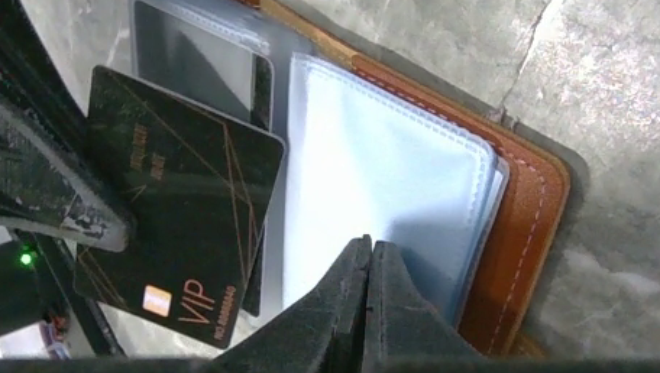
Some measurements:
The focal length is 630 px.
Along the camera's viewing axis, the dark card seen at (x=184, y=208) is 0.185 meters out.
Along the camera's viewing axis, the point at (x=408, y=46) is 0.135 meters out.
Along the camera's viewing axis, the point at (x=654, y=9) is 0.090 meters out.
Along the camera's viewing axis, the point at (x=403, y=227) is 0.144 meters out.
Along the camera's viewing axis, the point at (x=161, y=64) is 0.184 meters out.
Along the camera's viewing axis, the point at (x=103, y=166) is 0.184 meters out.
